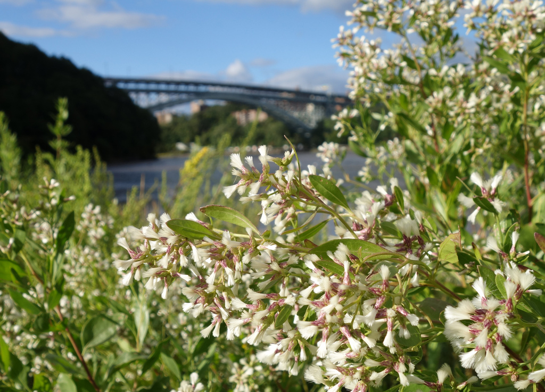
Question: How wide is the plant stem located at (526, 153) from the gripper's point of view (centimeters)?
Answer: 0.6 centimeters

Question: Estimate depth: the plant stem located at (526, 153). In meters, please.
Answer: 0.702 meters

